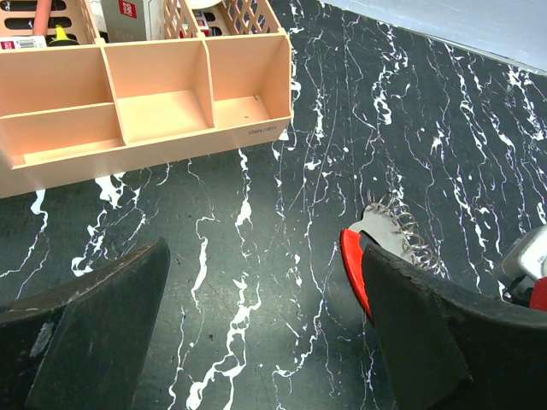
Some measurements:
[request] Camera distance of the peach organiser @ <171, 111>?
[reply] About 12 inches.
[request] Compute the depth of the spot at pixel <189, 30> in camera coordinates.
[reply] About 12 inches.
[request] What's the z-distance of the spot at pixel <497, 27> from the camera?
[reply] About 22 inches.
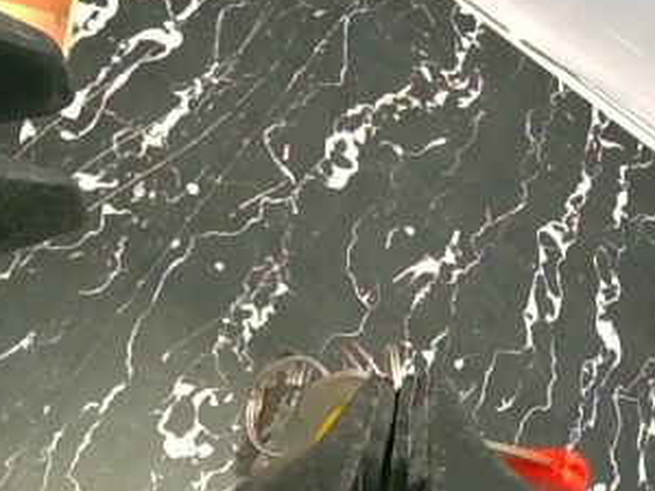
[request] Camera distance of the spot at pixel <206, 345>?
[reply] About 19 inches.
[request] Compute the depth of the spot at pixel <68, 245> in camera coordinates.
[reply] About 19 inches.
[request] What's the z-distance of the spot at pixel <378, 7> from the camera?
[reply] About 24 inches.
